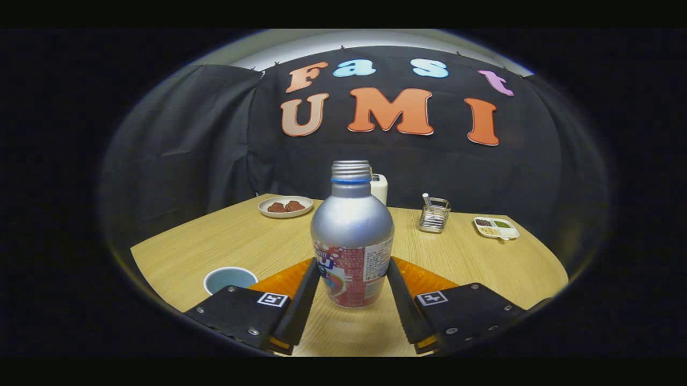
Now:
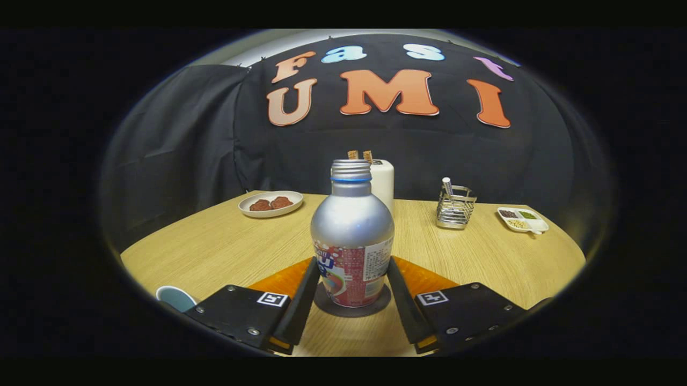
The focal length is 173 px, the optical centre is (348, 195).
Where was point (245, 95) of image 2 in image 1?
[259, 101]
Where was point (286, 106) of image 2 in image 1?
[299, 118]
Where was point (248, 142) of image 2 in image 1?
[261, 147]
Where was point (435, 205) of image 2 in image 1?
[419, 212]
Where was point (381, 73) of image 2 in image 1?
[386, 92]
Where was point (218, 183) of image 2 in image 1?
[230, 185]
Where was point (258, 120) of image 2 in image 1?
[270, 128]
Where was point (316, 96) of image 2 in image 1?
[327, 111]
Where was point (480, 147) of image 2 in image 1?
[467, 164]
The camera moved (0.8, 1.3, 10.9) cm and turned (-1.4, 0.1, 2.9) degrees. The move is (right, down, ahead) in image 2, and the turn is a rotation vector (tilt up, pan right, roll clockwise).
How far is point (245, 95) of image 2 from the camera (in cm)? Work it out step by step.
In image 1: (259, 101)
Lens distortion: too large to triangulate
Depth by eye: about 71.1 cm
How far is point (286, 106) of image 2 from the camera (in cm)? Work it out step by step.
In image 1: (299, 118)
Lens distortion: too large to triangulate
Depth by eye: about 67.1 cm
